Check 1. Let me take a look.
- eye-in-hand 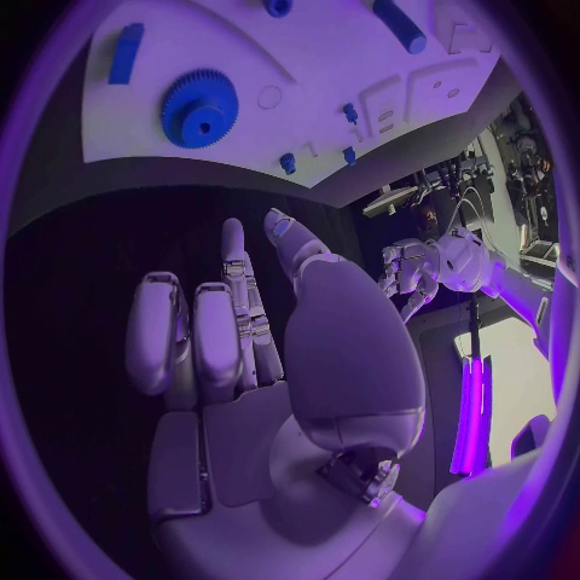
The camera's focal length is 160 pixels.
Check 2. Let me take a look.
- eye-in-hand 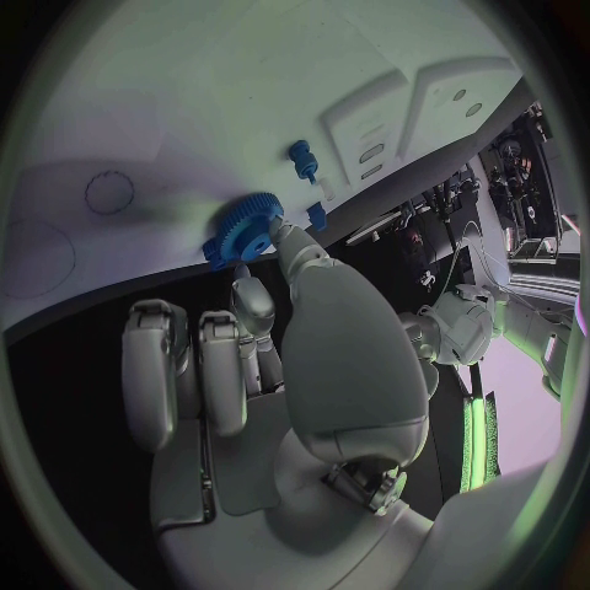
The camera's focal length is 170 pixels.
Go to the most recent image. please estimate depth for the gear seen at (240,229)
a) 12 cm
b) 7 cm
a
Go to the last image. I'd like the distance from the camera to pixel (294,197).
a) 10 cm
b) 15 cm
b
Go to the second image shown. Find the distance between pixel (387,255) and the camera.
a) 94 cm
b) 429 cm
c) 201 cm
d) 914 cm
c
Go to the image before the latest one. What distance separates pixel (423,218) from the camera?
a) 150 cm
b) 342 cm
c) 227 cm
a
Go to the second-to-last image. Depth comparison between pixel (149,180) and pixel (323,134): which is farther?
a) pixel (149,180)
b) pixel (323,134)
b
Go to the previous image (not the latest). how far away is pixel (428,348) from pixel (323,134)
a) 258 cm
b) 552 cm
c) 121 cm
a
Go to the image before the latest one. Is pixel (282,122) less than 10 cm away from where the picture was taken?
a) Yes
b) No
b
